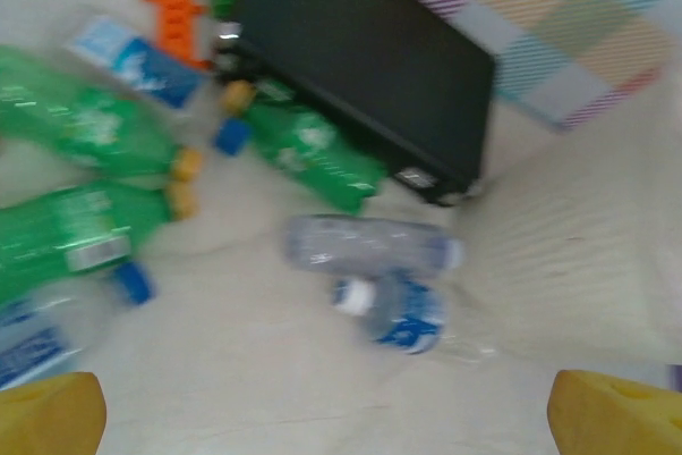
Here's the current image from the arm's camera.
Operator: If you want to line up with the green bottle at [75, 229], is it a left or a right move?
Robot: Left.
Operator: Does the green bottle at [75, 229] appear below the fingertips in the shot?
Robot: No.
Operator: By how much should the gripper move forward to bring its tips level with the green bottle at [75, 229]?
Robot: 18.5 cm.
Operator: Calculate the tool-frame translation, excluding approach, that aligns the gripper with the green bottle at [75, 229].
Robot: Left: 15.7 cm, down: 5.2 cm.
